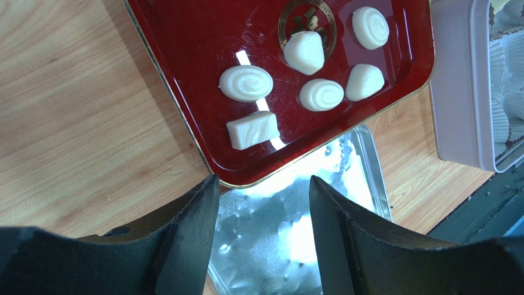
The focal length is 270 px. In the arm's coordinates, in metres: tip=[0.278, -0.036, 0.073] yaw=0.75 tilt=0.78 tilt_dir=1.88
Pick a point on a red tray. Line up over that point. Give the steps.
Red tray: at (204, 36)
Going straight down, the gripper lands at: (232, 160)
Error right in the picture ~ -0.019 m
Error up in the picture ~ 0.090 m
Picture right, in the arm's axes = (cos(yaw), sin(yaw)) = (cos(0.75), sin(0.75)) = (0.732, 0.682)
Picture up, in the arm's axes = (-sin(yaw), cos(yaw)) = (-0.682, 0.732)
Move = error right * picture right + error up * picture up = -0.019 * (0.732, 0.682) + 0.090 * (-0.682, 0.732) = (-0.075, 0.053) m
Goal = tip + move = (0.278, -0.036) + (-0.075, 0.053) = (0.203, 0.017) m
Length of the move = sqrt((-0.075)**2 + 0.053**2) = 0.092 m
Lined up before the move (within 0.02 m)? 0.092 >= 0.02, so no
